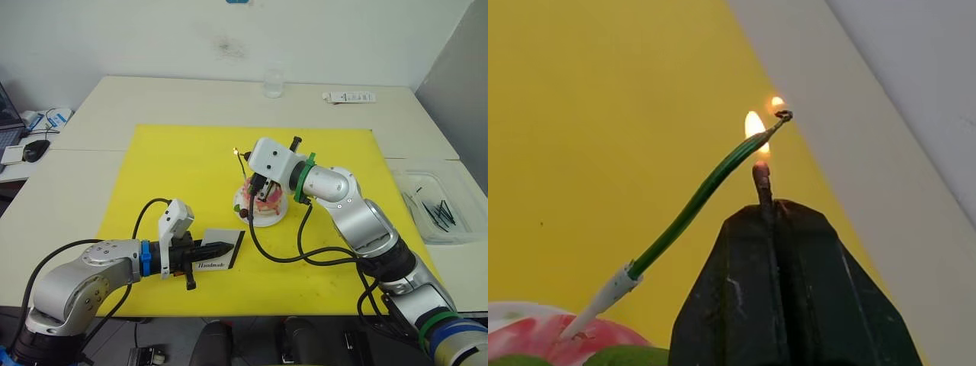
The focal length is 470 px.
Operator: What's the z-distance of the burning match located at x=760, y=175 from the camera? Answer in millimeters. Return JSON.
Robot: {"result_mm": 112}
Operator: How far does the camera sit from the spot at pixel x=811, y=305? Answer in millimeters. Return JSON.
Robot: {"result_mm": 66}
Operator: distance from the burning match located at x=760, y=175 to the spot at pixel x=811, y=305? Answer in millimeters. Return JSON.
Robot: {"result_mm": 50}
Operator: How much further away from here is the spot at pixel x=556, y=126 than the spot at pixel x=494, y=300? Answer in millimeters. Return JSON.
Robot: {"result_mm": 66}
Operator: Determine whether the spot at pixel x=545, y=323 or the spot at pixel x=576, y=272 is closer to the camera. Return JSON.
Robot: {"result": "spot at pixel x=545, y=323"}
